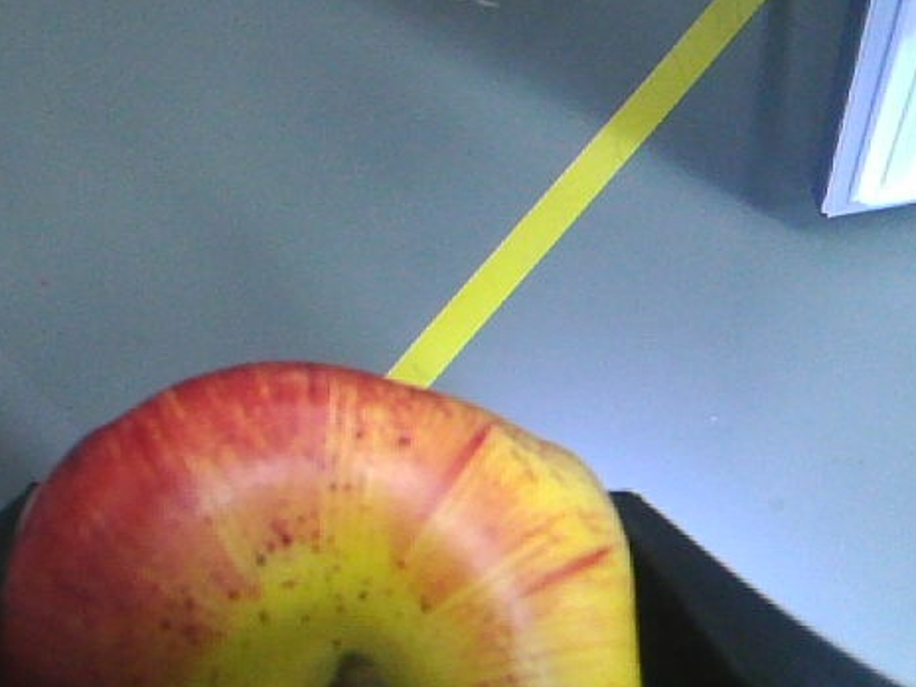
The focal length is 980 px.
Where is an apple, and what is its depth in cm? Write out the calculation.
Position in the image: (308, 591)
Opposite edges: (2, 591), (630, 591)
Apparent size = 630 − 2 = 628 px
Physical size ≈ 6.1 cm
Distance from the camera = focal length × physical size ÷ apparent size = 980 × 6.1 ÷ 628 = 9.5 cm
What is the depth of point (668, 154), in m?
1.23
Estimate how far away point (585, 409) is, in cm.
111.8
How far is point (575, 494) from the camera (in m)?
0.10
